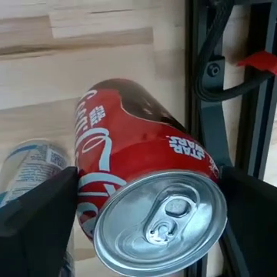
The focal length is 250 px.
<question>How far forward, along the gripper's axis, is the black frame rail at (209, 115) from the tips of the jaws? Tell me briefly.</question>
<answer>About 8.6 centimeters along the axis.</answer>
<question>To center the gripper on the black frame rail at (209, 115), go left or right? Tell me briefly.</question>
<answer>I'm going with right.</answer>
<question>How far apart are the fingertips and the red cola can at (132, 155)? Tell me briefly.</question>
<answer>Distance is 2.5 centimeters.</answer>
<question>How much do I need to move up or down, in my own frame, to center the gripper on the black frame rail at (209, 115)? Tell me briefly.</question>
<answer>0.4 centimeters up relative to the gripper axis.</answer>
